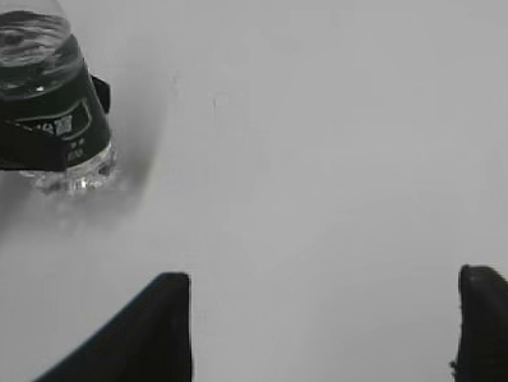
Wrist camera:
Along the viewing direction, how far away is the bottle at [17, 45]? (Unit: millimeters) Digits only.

336

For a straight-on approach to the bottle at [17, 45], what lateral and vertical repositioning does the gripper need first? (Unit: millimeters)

left 160, up 3

